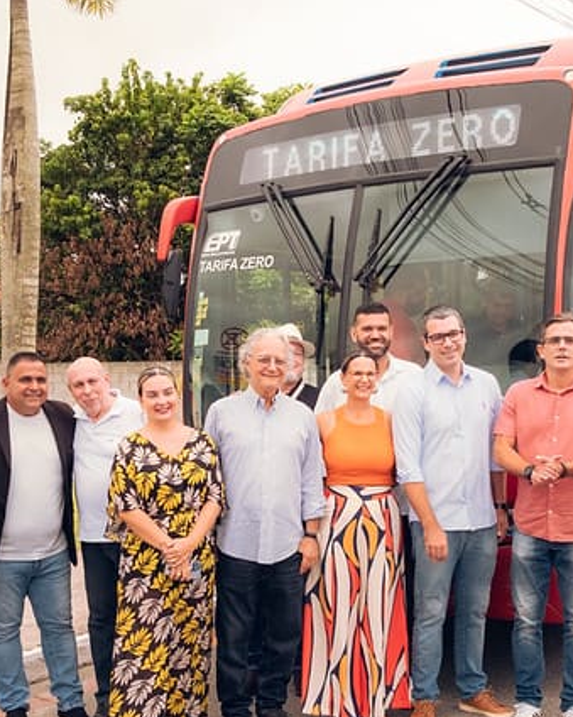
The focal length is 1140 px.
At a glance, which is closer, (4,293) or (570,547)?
(570,547)

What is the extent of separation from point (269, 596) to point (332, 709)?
621mm

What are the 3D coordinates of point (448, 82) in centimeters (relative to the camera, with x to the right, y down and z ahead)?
(91, -154, 633)

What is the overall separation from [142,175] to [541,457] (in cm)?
1993

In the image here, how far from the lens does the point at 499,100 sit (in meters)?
6.10

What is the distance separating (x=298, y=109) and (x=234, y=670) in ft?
11.6

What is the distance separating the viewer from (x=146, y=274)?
24082 millimetres

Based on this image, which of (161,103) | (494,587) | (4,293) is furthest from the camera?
(161,103)

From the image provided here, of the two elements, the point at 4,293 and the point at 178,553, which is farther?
the point at 4,293

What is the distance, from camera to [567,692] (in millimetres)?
5296

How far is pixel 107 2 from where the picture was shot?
14516 mm

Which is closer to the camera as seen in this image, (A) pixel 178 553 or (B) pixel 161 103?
(A) pixel 178 553

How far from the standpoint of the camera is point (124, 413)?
17.8 feet

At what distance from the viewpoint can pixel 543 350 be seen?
207 inches

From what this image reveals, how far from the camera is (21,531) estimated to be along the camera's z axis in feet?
17.2

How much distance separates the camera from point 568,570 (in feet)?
17.3

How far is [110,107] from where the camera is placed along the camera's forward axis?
24632 mm

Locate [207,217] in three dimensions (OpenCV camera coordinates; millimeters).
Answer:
(-504, -896, 7205)

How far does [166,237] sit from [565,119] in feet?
9.47

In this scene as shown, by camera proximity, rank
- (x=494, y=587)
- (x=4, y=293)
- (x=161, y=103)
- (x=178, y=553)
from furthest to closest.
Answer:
1. (x=161, y=103)
2. (x=4, y=293)
3. (x=494, y=587)
4. (x=178, y=553)

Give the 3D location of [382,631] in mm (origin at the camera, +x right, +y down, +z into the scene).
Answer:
(444, 1258, 5378)

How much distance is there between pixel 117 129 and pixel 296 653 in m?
20.6

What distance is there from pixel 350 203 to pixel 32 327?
8.34 m
